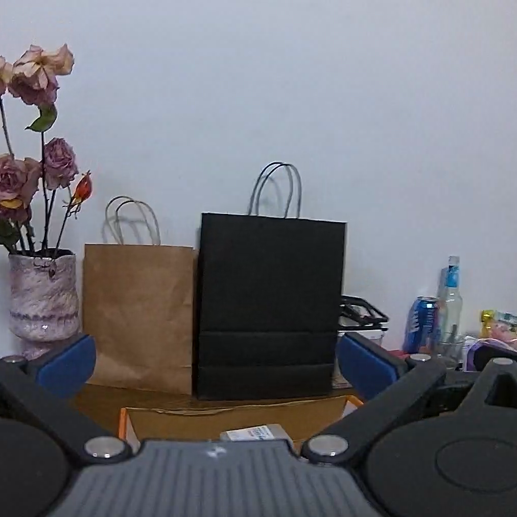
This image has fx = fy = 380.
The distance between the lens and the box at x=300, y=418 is 49.6 centimetres.
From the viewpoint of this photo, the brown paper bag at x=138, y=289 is 66.2 centimetres away.
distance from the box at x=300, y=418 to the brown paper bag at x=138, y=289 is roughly 35.1 centimetres
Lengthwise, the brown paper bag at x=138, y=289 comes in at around 34.8 centimetres.
